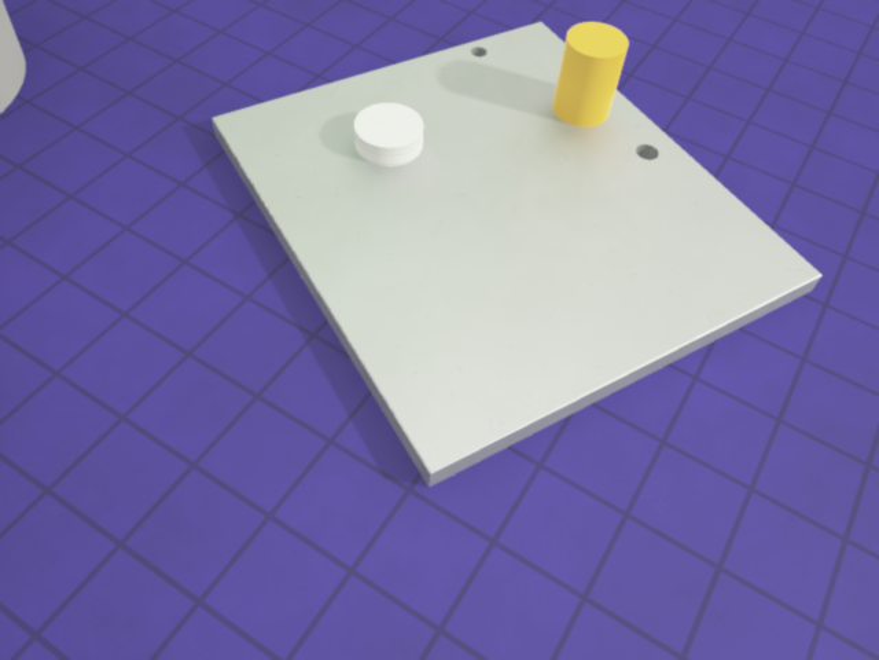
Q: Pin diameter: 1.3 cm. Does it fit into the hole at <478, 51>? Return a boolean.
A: false
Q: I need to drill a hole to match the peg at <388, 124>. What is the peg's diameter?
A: 3.1 cm
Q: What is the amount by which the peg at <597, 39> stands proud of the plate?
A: 3.7 cm
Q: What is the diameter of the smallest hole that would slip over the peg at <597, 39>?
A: 2.8 cm
